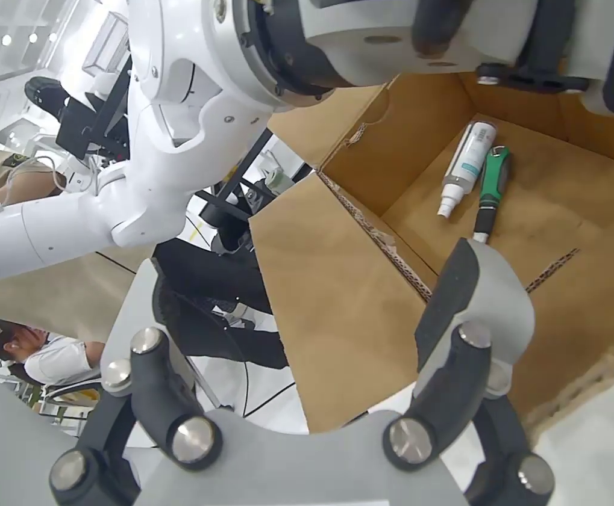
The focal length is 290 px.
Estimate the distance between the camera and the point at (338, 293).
26.6 cm.
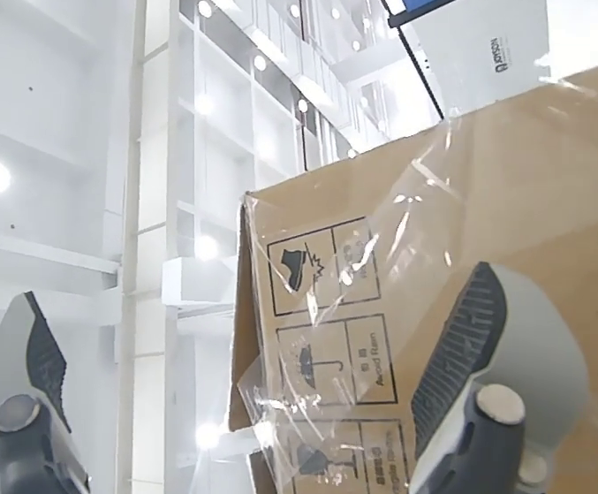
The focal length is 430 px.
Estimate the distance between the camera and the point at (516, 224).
13.7 cm.
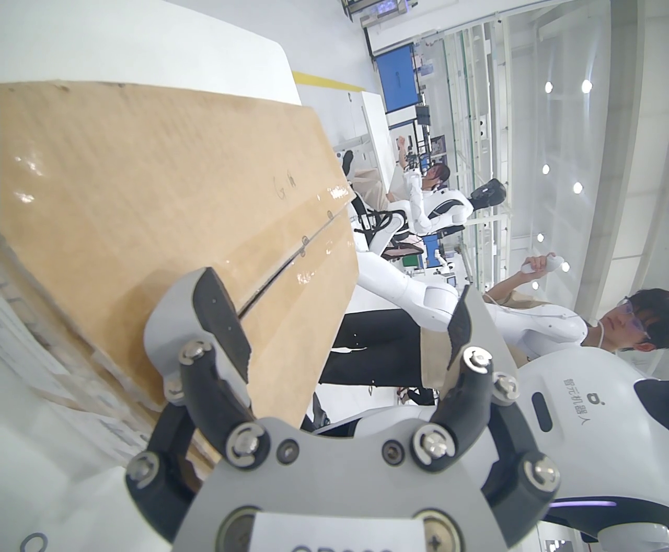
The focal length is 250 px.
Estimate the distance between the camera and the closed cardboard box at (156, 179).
10.5 cm.
